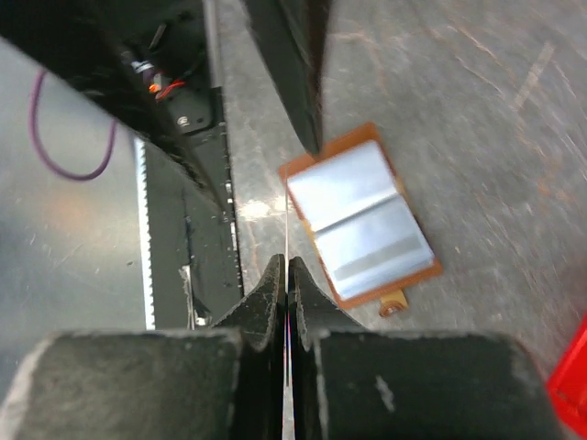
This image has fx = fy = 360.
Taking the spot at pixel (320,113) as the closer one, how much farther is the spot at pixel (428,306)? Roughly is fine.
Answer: 18 cm
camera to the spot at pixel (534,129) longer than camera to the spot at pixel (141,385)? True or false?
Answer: True
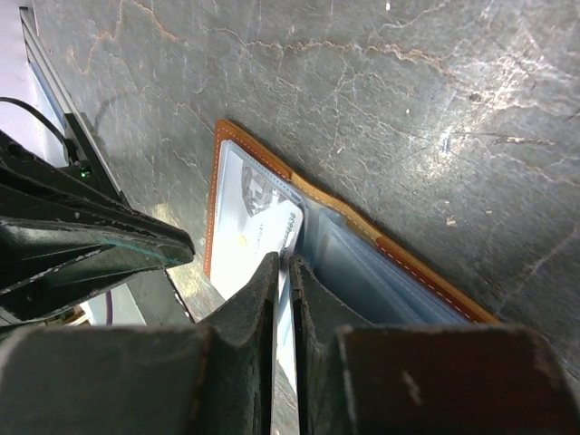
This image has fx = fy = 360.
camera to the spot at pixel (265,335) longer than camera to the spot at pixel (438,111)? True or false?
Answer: False
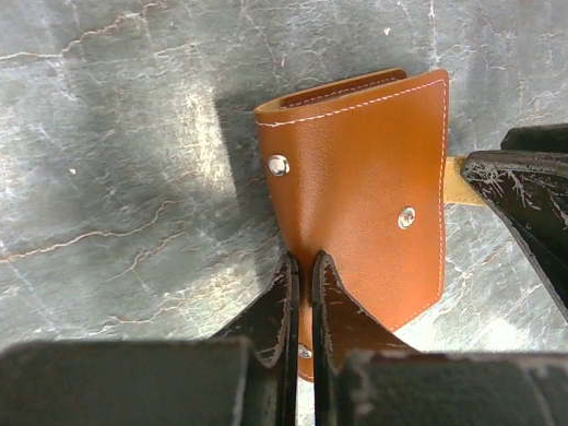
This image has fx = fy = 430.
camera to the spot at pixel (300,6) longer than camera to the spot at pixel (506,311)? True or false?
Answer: False
